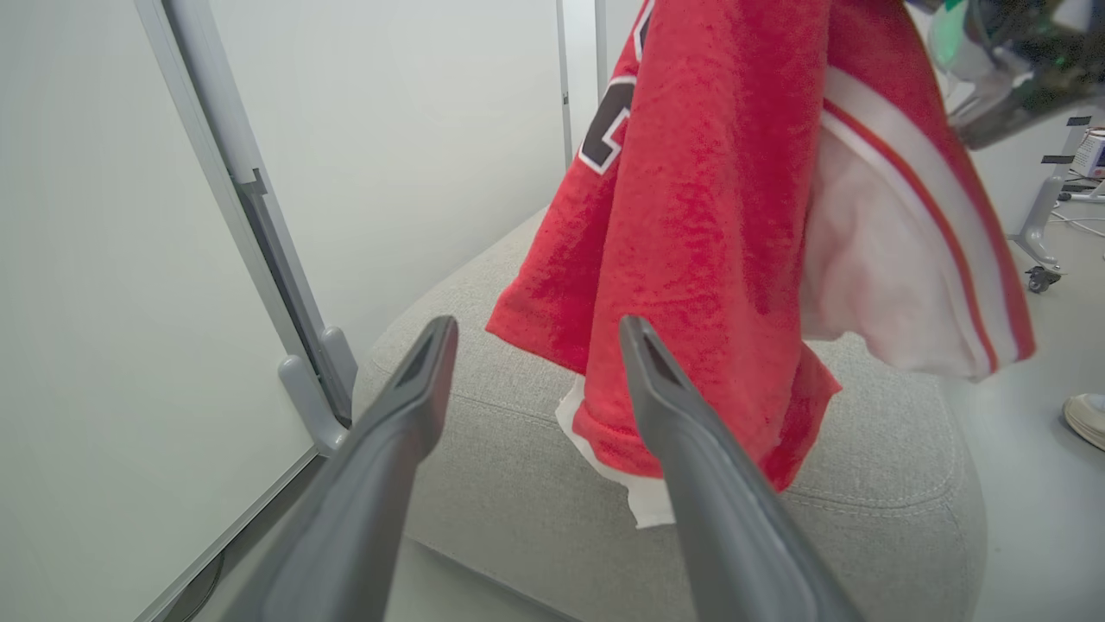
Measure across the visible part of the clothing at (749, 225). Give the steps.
Real span ~ 17.5 cm
Edge pixels: (523, 348), (944, 120)
Span in the image = sqrt((944 - 523)**2 + (348 - 120)**2) = 479 px
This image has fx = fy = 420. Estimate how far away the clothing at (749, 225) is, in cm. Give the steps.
Depth = focal length * real span / span in the image = 420 * 17.5 / 479 = 15.3 cm
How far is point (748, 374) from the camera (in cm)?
15.3
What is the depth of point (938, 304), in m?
0.129
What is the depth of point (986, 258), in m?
0.122
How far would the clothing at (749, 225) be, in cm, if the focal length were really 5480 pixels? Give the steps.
Depth = focal length * real span / span in the image = 5480 * 17.5 / 479 = 200.2 cm
